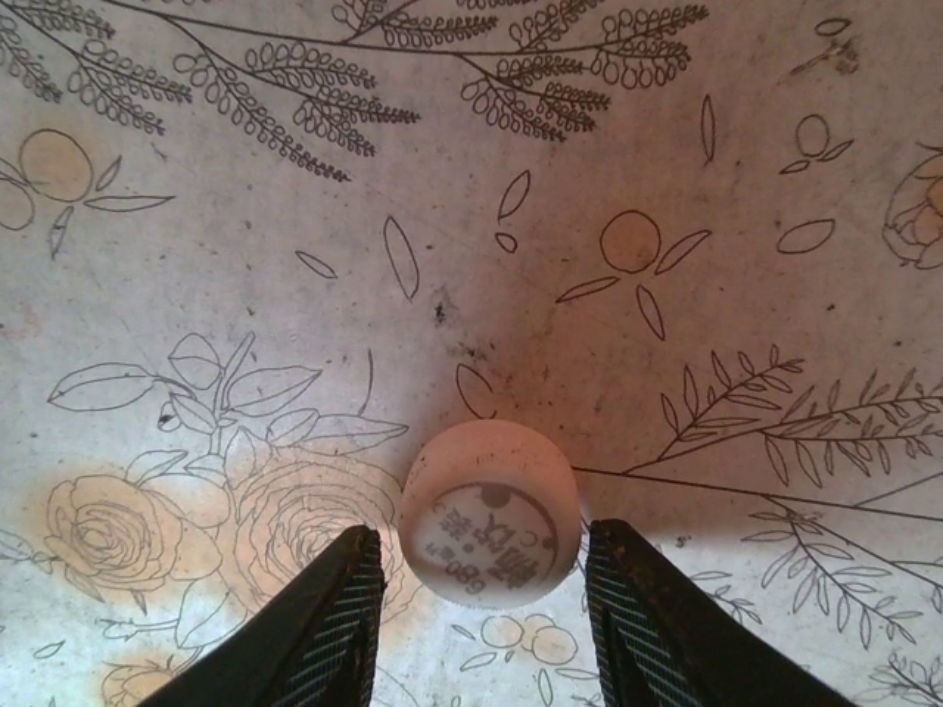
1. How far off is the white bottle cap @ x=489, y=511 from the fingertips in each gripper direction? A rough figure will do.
0 mm right, 13 mm up and 4 mm back
